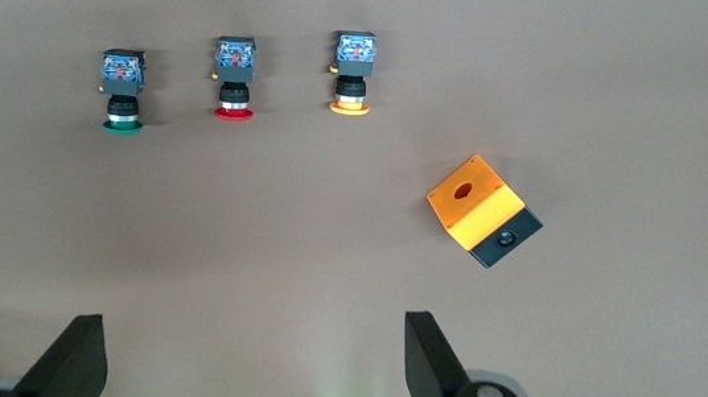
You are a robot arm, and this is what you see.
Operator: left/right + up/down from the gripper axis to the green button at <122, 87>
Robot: 5.6 inches left, 2.7 inches up
